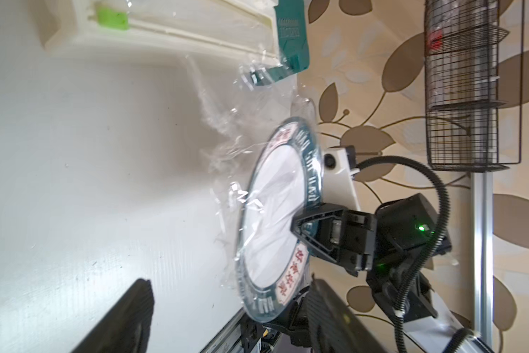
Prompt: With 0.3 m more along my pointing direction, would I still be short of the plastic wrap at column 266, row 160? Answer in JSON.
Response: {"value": false}

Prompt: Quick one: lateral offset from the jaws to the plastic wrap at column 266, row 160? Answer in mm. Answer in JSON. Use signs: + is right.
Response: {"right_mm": 30}

